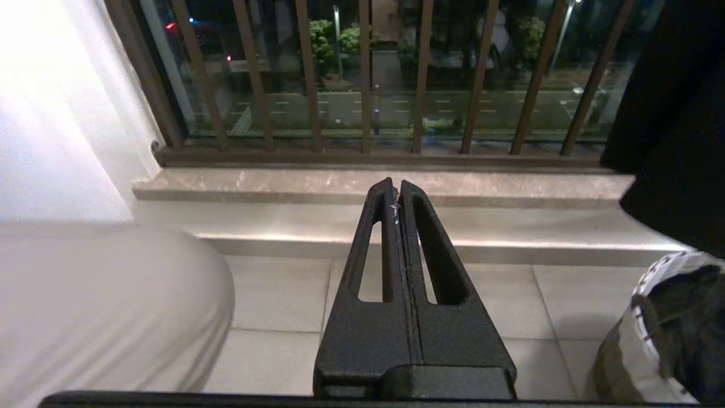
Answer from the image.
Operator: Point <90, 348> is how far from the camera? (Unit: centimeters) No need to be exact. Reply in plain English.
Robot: Seen from the camera, point <90, 348> lies at a depth of 26 centimeters.
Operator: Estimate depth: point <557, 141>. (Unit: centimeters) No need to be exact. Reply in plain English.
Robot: In this image, the depth of point <557, 141> is roughly 95 centimeters.
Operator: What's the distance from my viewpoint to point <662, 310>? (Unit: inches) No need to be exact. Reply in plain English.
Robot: Measured from the camera, point <662, 310> is 26 inches away.
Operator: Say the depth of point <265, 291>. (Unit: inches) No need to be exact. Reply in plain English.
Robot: The depth of point <265, 291> is 41 inches.
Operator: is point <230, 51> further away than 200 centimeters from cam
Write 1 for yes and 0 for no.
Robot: 0
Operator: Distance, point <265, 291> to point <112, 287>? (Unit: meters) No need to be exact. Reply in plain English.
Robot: The segment joining point <265, 291> and point <112, 287> has a length of 0.79 meters.
